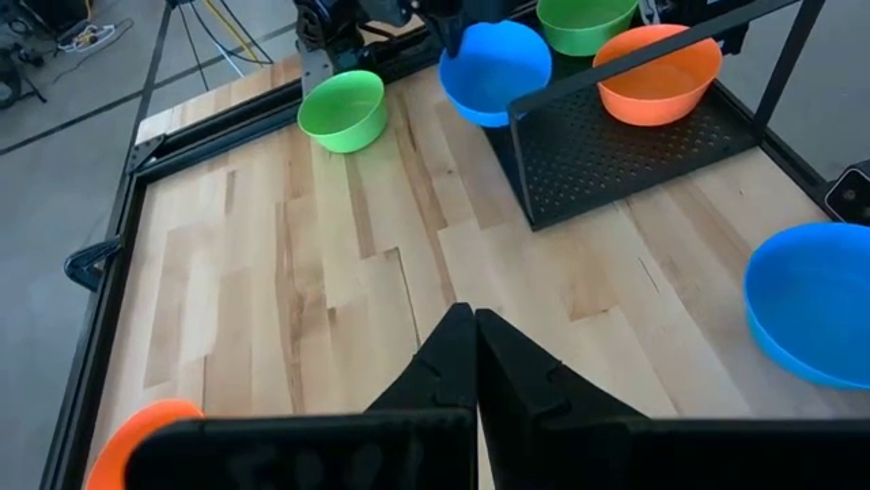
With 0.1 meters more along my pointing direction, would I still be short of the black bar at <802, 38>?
yes
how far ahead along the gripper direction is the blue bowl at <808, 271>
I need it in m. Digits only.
0.215
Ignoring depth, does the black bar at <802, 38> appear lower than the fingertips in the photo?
no
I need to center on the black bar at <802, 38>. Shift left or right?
right
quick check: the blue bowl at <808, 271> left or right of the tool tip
right
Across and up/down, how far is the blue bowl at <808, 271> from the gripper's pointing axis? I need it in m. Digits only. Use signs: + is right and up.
0.275, -0.076
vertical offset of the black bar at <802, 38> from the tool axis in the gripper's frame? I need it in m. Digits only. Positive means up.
0.092
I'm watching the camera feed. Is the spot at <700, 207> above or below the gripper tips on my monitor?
above
